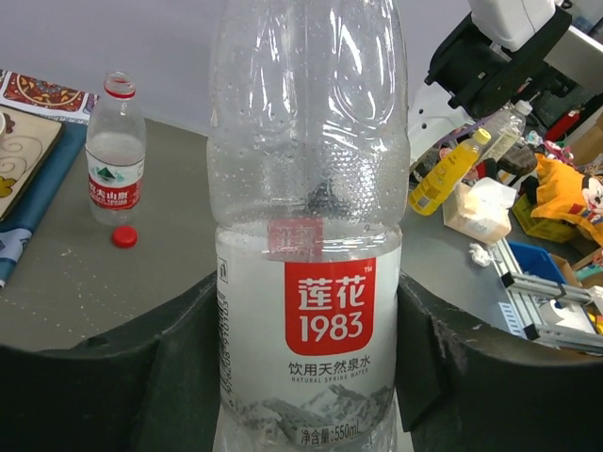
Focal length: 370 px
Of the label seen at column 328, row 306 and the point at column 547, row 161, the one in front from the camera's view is the label seen at column 328, row 306.
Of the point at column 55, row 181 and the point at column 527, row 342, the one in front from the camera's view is the point at column 527, row 342.
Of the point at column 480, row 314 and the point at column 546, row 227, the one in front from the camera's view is the point at column 480, row 314.
